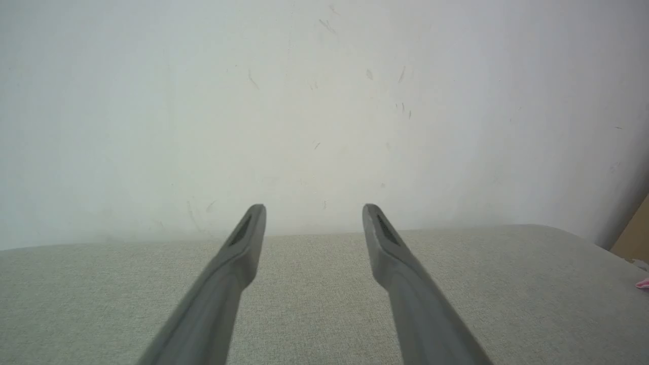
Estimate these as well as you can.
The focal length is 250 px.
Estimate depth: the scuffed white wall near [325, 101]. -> 44.7 centimetres
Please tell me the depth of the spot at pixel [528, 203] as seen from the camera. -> 66.0 centimetres
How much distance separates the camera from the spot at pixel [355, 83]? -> 44.6 centimetres
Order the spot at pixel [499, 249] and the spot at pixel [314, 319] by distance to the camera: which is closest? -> the spot at pixel [314, 319]
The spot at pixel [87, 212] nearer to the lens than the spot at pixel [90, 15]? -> no
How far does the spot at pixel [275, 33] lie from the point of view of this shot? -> 39.1 centimetres
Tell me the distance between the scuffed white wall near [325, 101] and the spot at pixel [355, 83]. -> 6.2 centimetres
